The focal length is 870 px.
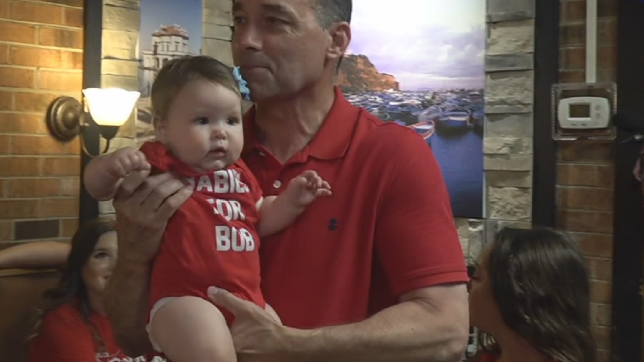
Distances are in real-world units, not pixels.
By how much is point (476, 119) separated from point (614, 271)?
0.80 m

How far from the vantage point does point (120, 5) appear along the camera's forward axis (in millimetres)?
3764

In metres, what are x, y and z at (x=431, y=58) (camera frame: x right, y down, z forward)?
(0.46, -0.52, 3.66)

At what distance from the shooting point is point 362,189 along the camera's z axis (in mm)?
1558

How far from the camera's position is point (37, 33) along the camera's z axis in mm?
3541

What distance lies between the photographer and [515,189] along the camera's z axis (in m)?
3.44

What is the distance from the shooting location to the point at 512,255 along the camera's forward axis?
7.34 feet

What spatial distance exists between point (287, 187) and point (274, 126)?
193 mm

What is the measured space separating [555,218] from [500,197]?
237 millimetres

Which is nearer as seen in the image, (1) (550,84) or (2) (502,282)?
(2) (502,282)

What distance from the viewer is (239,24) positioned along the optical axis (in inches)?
64.6

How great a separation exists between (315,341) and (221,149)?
38 cm

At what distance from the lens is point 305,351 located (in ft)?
4.72

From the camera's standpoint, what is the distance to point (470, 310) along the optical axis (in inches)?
89.2

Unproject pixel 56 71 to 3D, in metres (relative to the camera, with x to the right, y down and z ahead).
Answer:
(-1.12, -0.46, 3.62)

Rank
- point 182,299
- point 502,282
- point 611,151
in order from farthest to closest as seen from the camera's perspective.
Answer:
point 611,151, point 502,282, point 182,299

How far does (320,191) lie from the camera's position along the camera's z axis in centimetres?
151

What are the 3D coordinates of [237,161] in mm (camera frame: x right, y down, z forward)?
(-158, -36, 1611)

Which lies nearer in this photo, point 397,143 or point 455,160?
point 397,143

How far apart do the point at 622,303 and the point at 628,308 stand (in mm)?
28

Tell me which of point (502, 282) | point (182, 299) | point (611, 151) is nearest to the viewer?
point (182, 299)

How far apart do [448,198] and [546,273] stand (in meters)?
0.75
